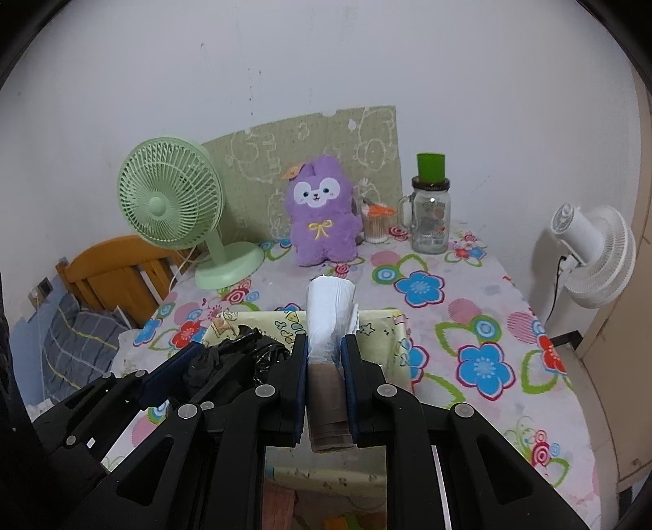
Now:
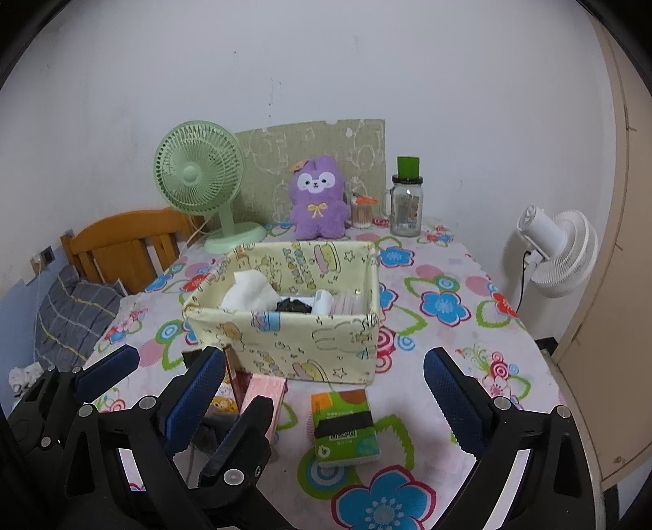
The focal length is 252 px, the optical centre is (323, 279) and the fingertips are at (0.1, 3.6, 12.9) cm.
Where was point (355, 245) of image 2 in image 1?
[375, 315]
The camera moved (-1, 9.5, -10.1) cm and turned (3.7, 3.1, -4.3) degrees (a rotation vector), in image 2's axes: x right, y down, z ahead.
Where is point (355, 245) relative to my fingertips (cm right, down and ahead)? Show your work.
Same point in image 1: (375, 315)
Lens distortion: small
With the camera's turn undone = (375, 315) rotated by (-3.7, -3.1, 4.3) degrees = (358, 335)
Shift in y = 335 - 245 = 90 px
Pixels from centre = 335 - 279 = 56 px
Depth = (focal length * move down - pixels from centre * move ahead) / shift = (252 * 9.5 - 56 * (-10.1)) / 90 = (2394 - (-565.6)) / 90 = 2959.6 / 90 = 32.9 cm
Right of the camera = (x - centre x) * depth / focal length = (355 - 323) * 32.9 / 252 = 4.2 cm
Down from the camera = (y - centre y) * depth / focal length = (245 - 279) * 32.9 / 252 = -4.4 cm
From the fingertips = (right, down, depth) - fingertips = (4.2, -4.4, 32.9) - (0.1, 3.6, 12.9) = (4.1, -8.0, 20.0) cm
Would closing now pinch that exact spot? no
